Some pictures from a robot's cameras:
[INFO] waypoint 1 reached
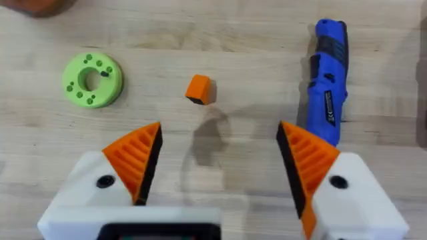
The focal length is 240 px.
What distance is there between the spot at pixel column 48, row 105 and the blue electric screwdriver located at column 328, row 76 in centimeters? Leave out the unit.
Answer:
44.1
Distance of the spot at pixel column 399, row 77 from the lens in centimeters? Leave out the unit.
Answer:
38.2
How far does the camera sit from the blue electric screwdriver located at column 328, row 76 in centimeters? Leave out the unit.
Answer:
35.0
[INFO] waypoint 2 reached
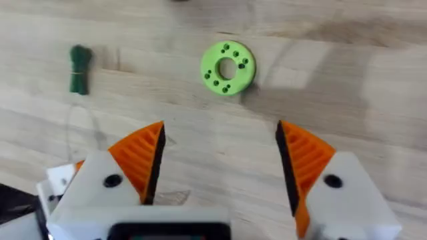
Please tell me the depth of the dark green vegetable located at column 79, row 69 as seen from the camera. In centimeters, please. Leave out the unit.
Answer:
49.2
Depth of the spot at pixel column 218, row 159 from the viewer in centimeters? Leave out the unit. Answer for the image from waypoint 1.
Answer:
38.6
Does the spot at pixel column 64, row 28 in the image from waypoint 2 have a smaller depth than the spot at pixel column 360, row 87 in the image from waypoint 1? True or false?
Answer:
False
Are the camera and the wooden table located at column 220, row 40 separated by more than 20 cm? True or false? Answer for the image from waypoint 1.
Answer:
True
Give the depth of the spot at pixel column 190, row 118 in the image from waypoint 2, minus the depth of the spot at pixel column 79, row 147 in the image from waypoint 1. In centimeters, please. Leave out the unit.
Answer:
6.2
